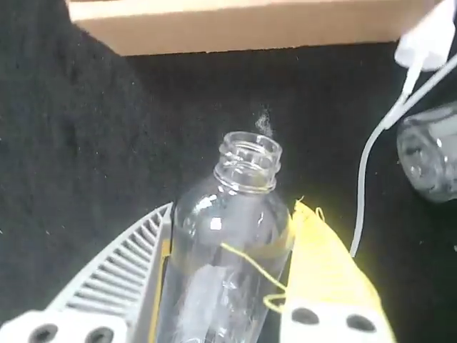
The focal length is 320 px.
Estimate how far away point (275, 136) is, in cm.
19.5
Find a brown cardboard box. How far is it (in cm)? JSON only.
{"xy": [133, 26], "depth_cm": 16.1}
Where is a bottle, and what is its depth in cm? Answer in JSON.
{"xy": [427, 133], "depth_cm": 15.3}
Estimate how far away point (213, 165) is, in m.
0.199
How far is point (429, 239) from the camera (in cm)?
18.2
